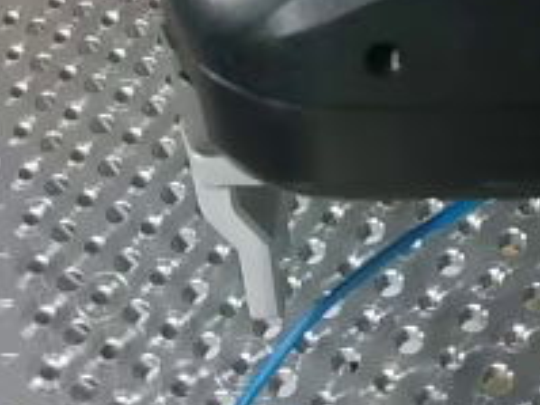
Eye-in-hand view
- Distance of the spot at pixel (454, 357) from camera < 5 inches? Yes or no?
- no
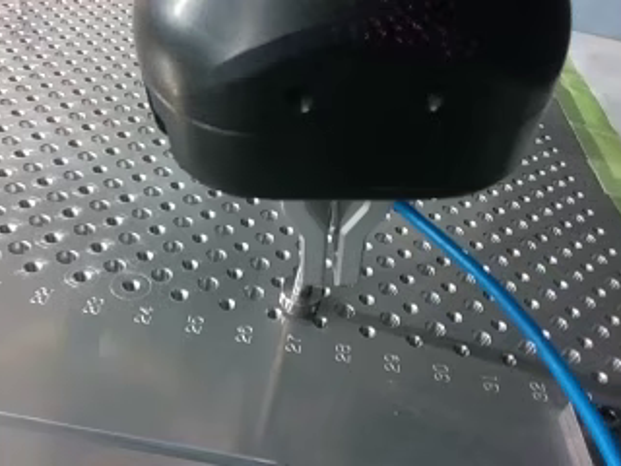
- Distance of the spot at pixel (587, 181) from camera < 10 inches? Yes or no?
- no
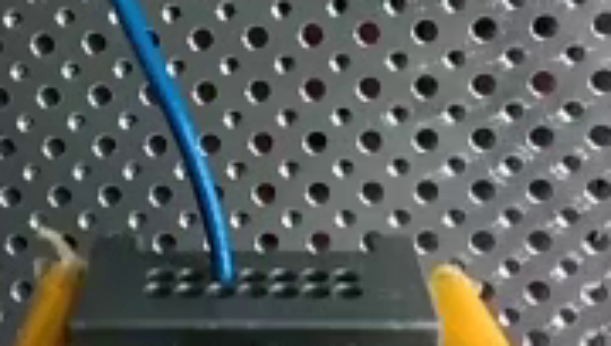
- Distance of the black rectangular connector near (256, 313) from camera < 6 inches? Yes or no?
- yes
